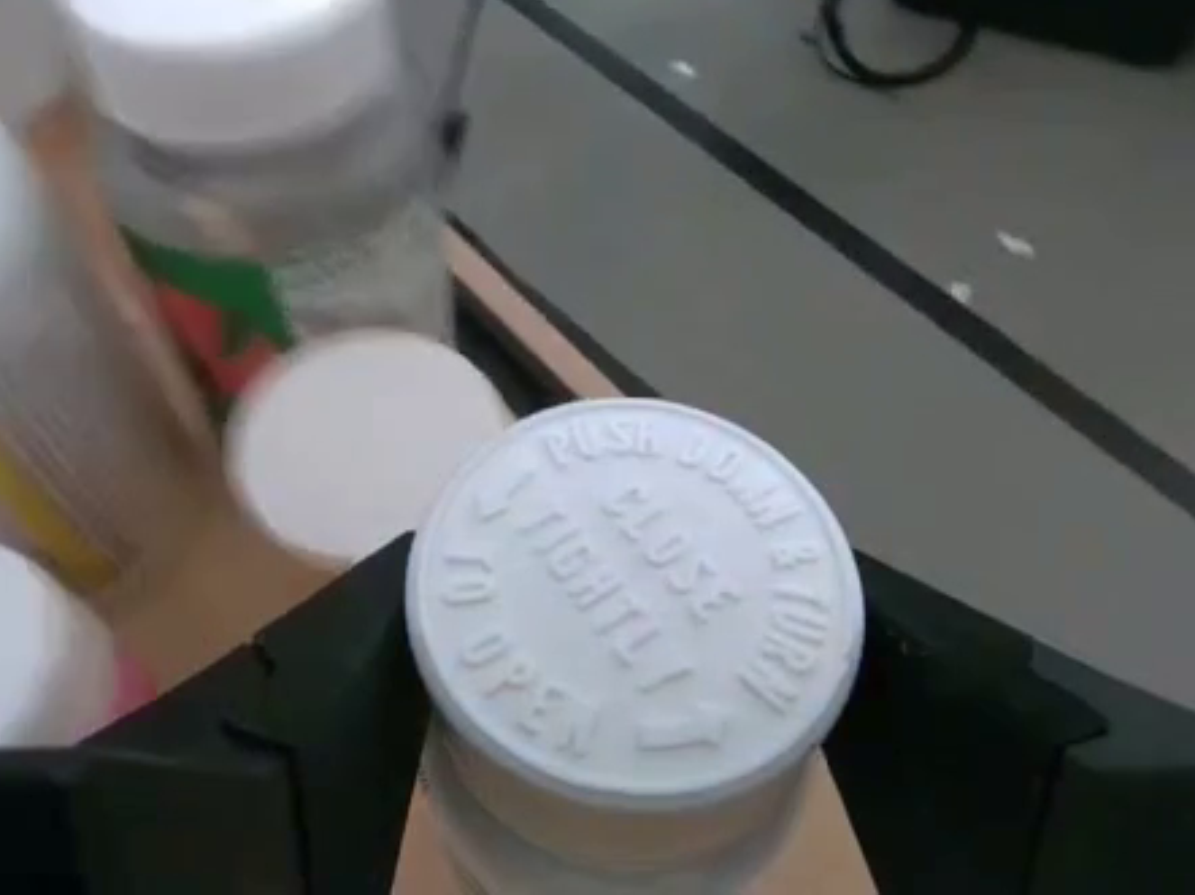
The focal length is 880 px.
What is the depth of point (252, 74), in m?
0.129
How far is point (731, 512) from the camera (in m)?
0.083
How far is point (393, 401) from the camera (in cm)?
14.8
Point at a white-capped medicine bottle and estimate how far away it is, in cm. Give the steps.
Pixel: (633, 596)
Edges: (412, 646), (861, 646)
Span in the image = 861 - 412 = 449 px
Real span ≈ 3.9 cm
Depth = focal length × real span / span in the image = 880 × 3.9 / 449 = 7.6 cm
